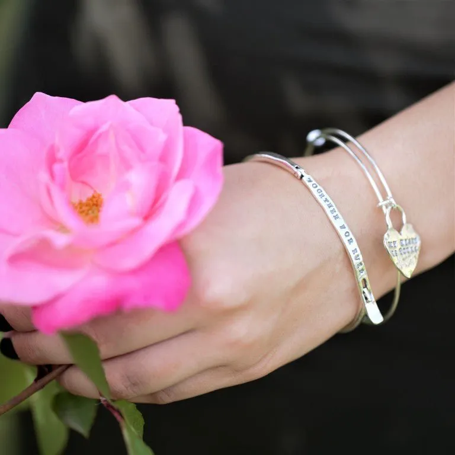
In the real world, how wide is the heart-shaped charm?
1.1 centimeters
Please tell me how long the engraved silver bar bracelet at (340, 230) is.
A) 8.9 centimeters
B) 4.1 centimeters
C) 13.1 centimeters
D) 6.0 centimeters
D)
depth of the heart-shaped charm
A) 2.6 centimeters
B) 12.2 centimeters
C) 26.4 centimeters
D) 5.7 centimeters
C)
